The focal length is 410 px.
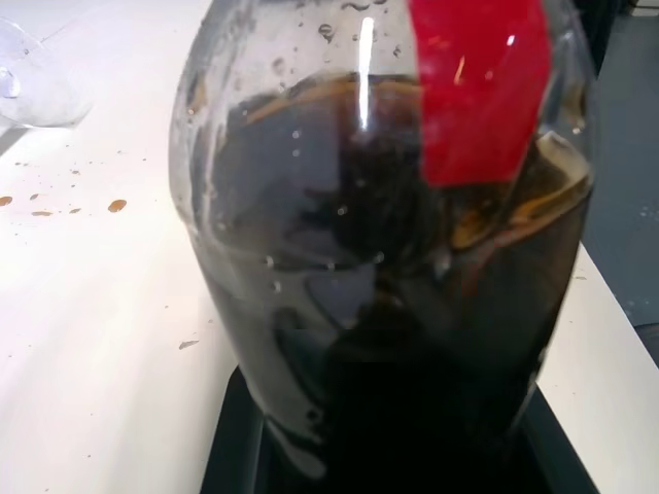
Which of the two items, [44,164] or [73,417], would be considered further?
[44,164]

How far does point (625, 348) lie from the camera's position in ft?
0.49

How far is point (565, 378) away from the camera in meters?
0.14

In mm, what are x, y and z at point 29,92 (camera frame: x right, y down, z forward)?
(-189, -99, 254)

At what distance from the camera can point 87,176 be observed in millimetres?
231

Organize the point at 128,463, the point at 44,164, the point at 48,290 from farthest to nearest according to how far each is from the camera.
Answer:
the point at 44,164, the point at 48,290, the point at 128,463

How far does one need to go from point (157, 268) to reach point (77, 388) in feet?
0.19

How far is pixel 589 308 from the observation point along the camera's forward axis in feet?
0.53

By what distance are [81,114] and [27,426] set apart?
22.9 cm

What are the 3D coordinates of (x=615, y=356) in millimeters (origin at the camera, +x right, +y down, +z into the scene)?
(104, 39, 146)

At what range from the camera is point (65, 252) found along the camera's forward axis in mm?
186

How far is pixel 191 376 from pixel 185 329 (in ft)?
0.07

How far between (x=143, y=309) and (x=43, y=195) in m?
0.11

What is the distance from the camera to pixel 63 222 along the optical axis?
0.20m

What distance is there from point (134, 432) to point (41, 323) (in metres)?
0.07

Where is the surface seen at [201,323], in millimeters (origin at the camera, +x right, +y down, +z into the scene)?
(-49, 29, 157)

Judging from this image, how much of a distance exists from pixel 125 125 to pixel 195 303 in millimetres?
171

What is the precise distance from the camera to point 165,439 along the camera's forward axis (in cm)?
12.5

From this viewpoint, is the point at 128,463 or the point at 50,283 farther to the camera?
the point at 50,283

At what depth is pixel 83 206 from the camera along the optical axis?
0.21 meters

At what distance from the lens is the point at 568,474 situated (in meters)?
0.06

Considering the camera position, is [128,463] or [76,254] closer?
[128,463]

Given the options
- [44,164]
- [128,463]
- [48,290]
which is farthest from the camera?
[44,164]
